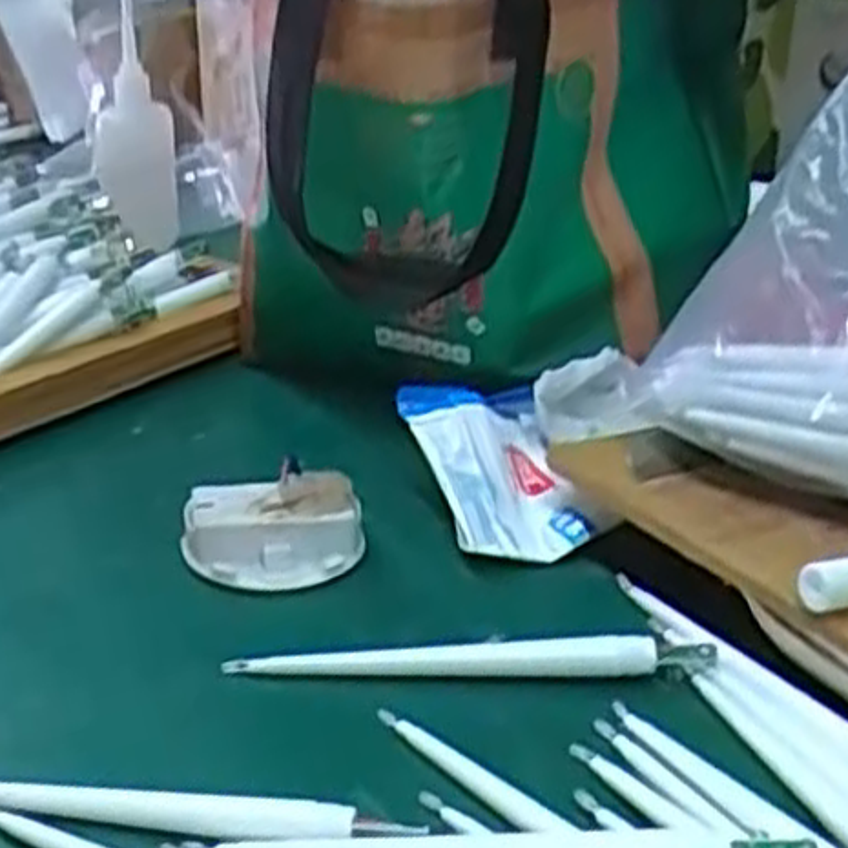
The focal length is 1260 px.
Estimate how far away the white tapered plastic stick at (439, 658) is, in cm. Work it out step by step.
Edges: (222, 664), (716, 661)
Real size ≈ 14.8 cm
Size in pixels = √((716 − 222)² + (664 − 661)²) = 494 px
Distance from the camera = focal length × real size ÷ size in pixels = 1260 × 14.8 ÷ 494 = 37.7 cm
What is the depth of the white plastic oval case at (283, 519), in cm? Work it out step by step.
Edges: (179, 539), (366, 539)
Real size ≈ 6.4 cm
Size in pixels = 366 − 179 = 187 px
Distance from the camera = focal length × real size ÷ size in pixels = 1260 × 6.4 ÷ 187 = 43.1 cm
